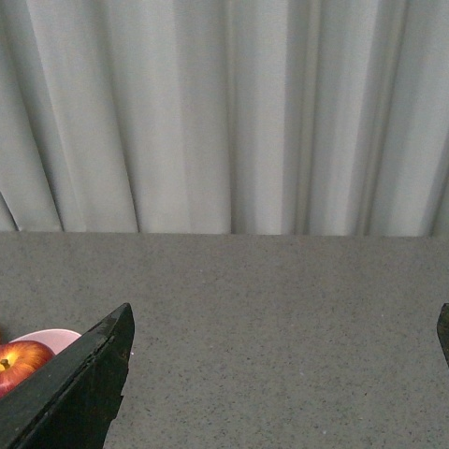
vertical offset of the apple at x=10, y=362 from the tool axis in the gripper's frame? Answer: 19.8 cm down
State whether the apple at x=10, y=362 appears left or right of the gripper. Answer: Left
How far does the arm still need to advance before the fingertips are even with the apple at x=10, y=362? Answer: 14.9 cm
